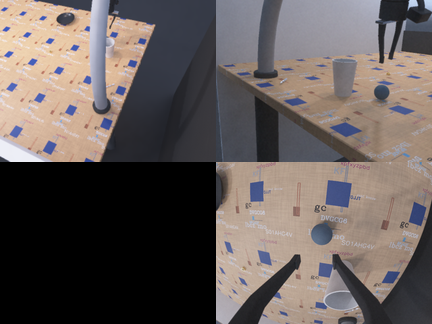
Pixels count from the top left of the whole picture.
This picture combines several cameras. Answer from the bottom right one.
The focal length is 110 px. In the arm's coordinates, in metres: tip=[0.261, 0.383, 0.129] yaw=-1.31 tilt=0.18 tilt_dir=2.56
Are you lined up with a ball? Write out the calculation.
Ball: pixel (321, 234)
Going straight down, the gripper lands at: (324, 234)
Gap right in the image: about -0.004 m
Gap up in the image: about 0.001 m
Image right, in the arm's axes = (cos(yaw), sin(yaw)) = (cos(-1.31), sin(-1.31)) = (0.258, -0.966)
Image up, in the arm's axes = (-sin(yaw), cos(yaw)) = (0.966, 0.258)
Move = gap right * image right + gap up * image up = -0.004 * (0.258, -0.966) + 0.001 * (0.966, 0.258) = (0.000, 0.004) m
New position = tip + move = (0.261, 0.383) + (0.000, 0.004) = (0.261, 0.387) m
Distance to move = sqrt(0.000^2 + 0.004^2) = 0.004 m
Lined up (within 0.02 m)? 0.004 < 0.02, so yes
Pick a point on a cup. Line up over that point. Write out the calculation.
Cup: pixel (339, 297)
Going straight down, the gripper lands at: (324, 234)
Gap right in the image: about 0.039 m
Gap up in the image: about -0.138 m
Image right, in the arm's axes = (cos(yaw), sin(yaw)) = (cos(-1.31), sin(-1.31)) = (0.258, -0.966)
Image up, in the arm's axes = (-sin(yaw), cos(yaw)) = (0.966, 0.258)
Move = gap right * image right + gap up * image up = 0.039 * (0.258, -0.966) + (-0.138) * (0.966, 0.258) = (-0.123, -0.073) m
New position = tip + move = (0.261, 0.383) + (-0.123, -0.073) = (0.138, 0.310) m
Distance to move = sqrt((-0.123)^2 + (-0.073)^2) = 0.143 m
Lined up already (within 0.02 m)? 0.143 >= 0.02, so no
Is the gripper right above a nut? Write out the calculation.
Nut: pixel (243, 268)
Going straight down, the gripper lands at: (324, 234)
Gap right in the image: about -0.322 m
Gap up in the image: about -0.166 m
Image right, in the arm's axes = (cos(yaw), sin(yaw)) = (cos(-1.31), sin(-1.31)) = (0.258, -0.966)
Image up, in the arm's axes = (-sin(yaw), cos(yaw)) = (0.966, 0.258)
Move = gap right * image right + gap up * image up = -0.322 * (0.258, -0.966) + (-0.166) * (0.966, 0.258) = (-0.243, 0.268) m
New position = tip + move = (0.261, 0.383) + (-0.243, 0.268) = (0.018, 0.651) m
Distance to move = sqrt((-0.243)^2 + 0.268^2) = 0.362 m
Lined up (within 0.02 m)? 0.362 >= 0.02, so no
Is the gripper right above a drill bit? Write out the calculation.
Drill bit: pixel (351, 310)
Going straight down, the gripper lands at: (324, 234)
Gap right in the image: about 0.102 m
Gap up in the image: about -0.327 m
Image right, in the arm's axes = (cos(yaw), sin(yaw)) = (cos(-1.31), sin(-1.31)) = (0.258, -0.966)
Image up, in the arm's axes = (-sin(yaw), cos(yaw)) = (0.966, 0.258)
Move = gap right * image right + gap up * image up = 0.102 * (0.258, -0.966) + (-0.327) * (0.966, 0.258) = (-0.290, -0.183) m
New position = tip + move = (0.261, 0.383) + (-0.290, -0.183) = (-0.029, 0.200) m
Distance to move = sqrt((-0.290)^2 + (-0.183)^2) = 0.343 m
Lined up (within 0.02 m)? 0.343 >= 0.02, so no
